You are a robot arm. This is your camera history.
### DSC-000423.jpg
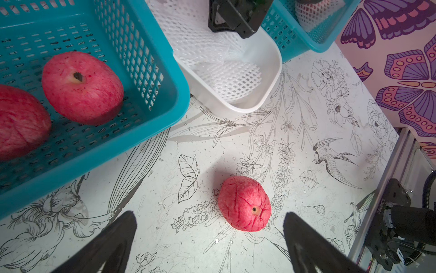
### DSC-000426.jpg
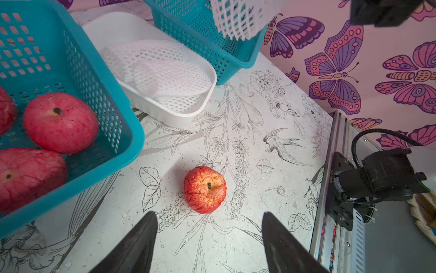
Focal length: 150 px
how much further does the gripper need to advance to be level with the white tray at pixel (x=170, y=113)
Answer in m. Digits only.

0.178

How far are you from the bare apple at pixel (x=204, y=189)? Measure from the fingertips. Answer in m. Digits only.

0.131

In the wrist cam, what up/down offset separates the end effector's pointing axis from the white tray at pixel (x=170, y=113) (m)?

up by 0.002

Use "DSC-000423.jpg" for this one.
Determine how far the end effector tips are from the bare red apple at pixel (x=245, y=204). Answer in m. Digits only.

0.111

